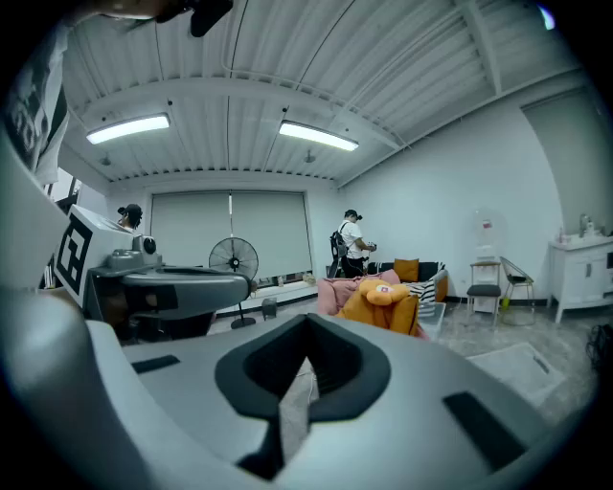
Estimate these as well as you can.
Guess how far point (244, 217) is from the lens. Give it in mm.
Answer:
Roughly 2915 mm from the viewpoint.
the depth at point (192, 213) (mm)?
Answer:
It's 2435 mm away.
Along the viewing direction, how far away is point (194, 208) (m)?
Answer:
It's about 2.470 m away.
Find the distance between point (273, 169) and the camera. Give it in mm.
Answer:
The depth is 2921 mm.
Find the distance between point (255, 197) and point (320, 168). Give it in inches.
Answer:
That's roughly 64.0 in.
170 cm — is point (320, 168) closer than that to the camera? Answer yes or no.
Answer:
no
